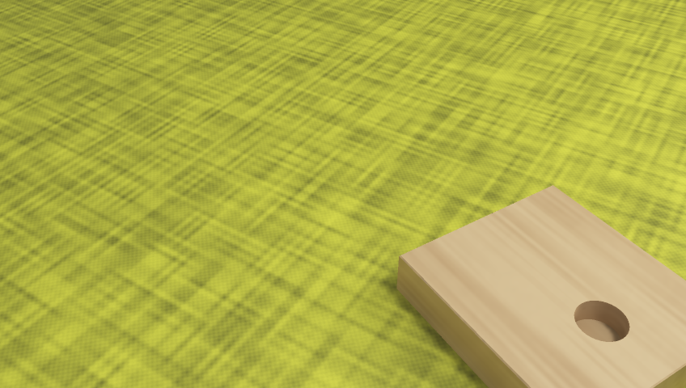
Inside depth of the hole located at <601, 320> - 10 mm
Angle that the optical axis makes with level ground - 39 degrees
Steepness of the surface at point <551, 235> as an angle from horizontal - 0 degrees
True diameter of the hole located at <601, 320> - 19 mm
